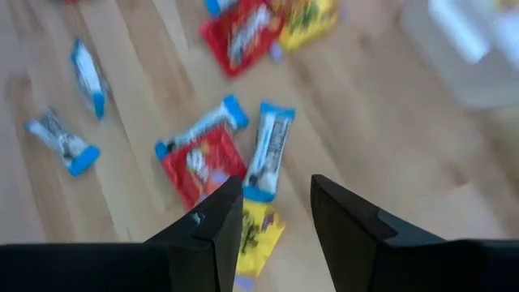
Q1. Hey, can you tell whether the gripper is left or right of the crinkled red packet located at (x=200, y=165) in this picture?
[A] left [B] right
A1. [B] right

Q2. Does a forward move of 7 centimetres take the gripper's fingertips past the crinkled red packet located at (x=200, y=165)?
[A] No [B] Yes
A2. [A] No

Q3. If the robot picked up the yellow Sour Patch packet located at (x=263, y=225), which way would it have to carry it in the image to reach the crinkled red packet located at (x=200, y=165), down or up?
[A] down [B] up
A3. [B] up

